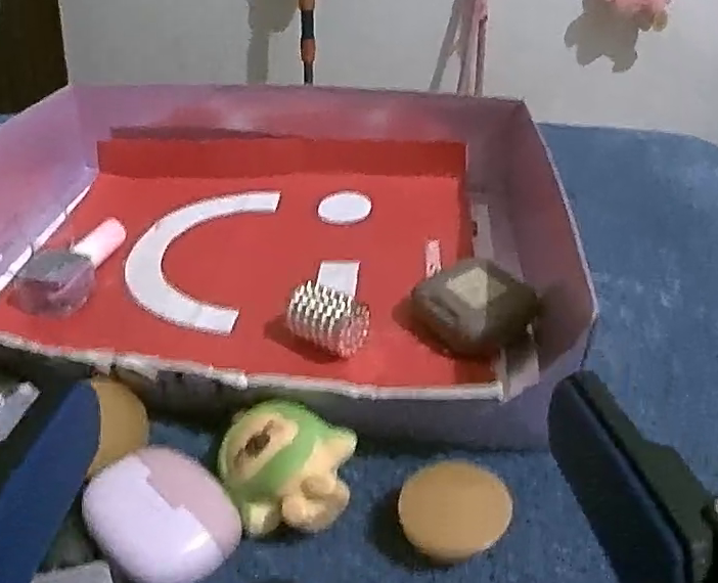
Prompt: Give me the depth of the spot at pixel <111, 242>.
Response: 33.4 centimeters

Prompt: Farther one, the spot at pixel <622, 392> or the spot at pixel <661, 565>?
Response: the spot at pixel <622, 392>

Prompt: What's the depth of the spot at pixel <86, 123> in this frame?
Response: 40.6 centimeters

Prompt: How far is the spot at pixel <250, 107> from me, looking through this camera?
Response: 39.2 centimeters

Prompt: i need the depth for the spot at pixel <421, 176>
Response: 40.3 centimeters

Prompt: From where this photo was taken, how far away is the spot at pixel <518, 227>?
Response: 35.3 centimeters

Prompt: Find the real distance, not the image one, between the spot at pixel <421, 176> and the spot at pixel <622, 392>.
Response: 20.2 centimeters

